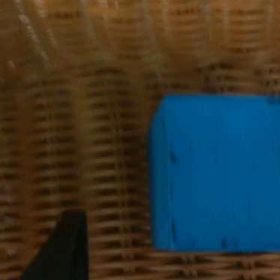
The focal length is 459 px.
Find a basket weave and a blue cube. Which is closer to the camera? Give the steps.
Basket weave: at (44, 112), depth ≈ 21.0 cm
Blue cube: at (233, 173), depth ≈ 14.5 cm
Depths: 14.5 < 21.0
Closer to the camera: blue cube
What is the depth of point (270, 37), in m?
0.211
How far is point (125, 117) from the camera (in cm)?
20.9
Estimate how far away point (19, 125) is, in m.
0.208
